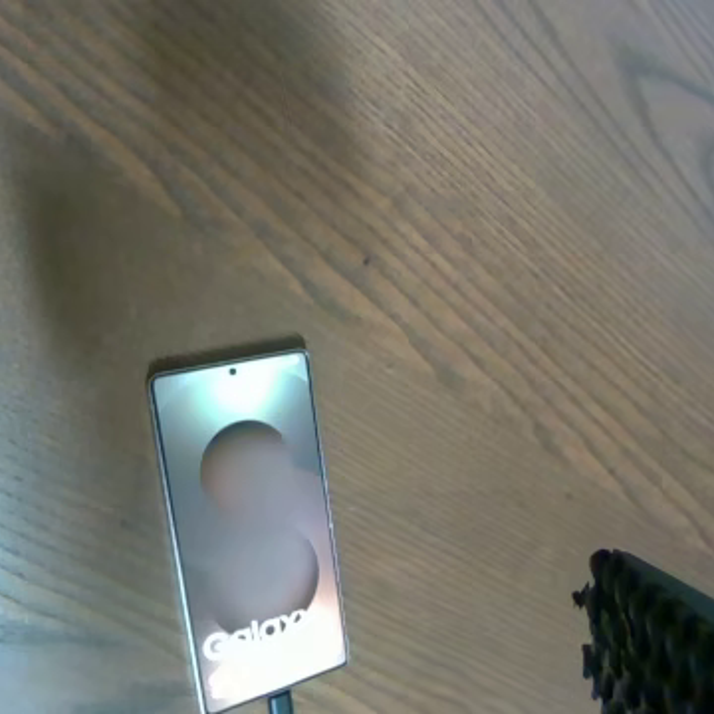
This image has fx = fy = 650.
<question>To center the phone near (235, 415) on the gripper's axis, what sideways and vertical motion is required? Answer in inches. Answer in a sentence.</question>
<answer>It's 0.9 inches to the left and 3.2 inches down in the gripper's frame.</answer>
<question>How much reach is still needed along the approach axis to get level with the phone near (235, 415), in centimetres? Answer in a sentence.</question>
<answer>In the pointing direction, the distance still to close between the jaws and the phone near (235, 415) is 18.3 centimetres.</answer>
